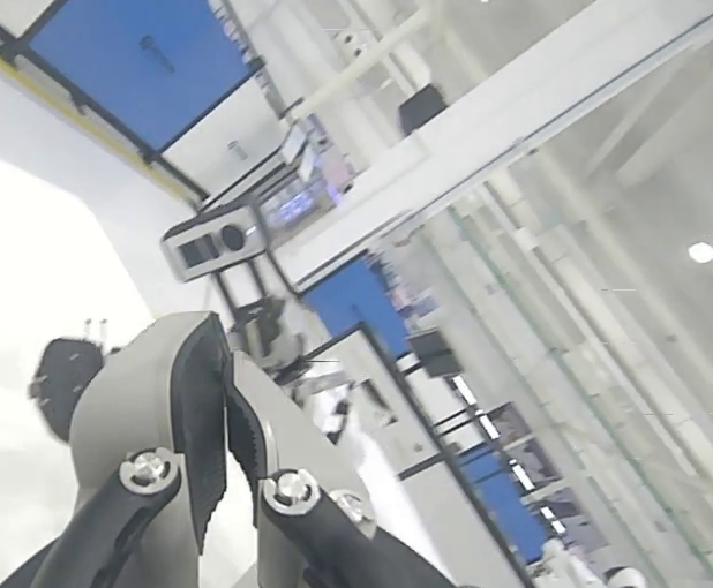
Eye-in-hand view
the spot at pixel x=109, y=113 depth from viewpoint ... 270.3 centimetres
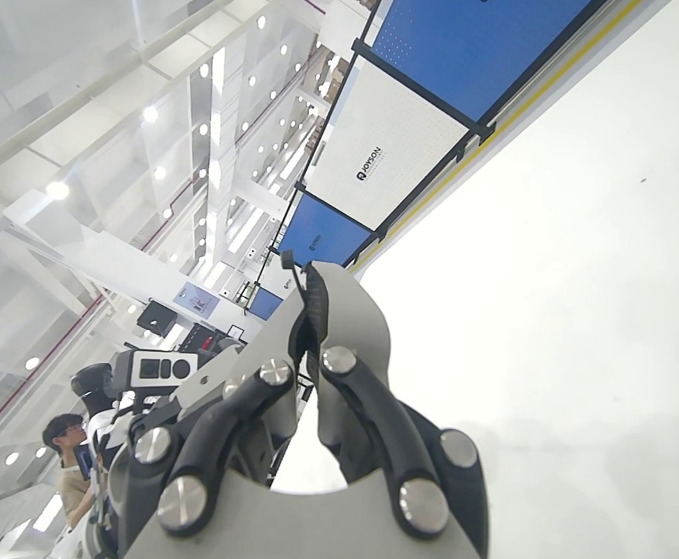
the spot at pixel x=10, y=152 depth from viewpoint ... 452.0 centimetres
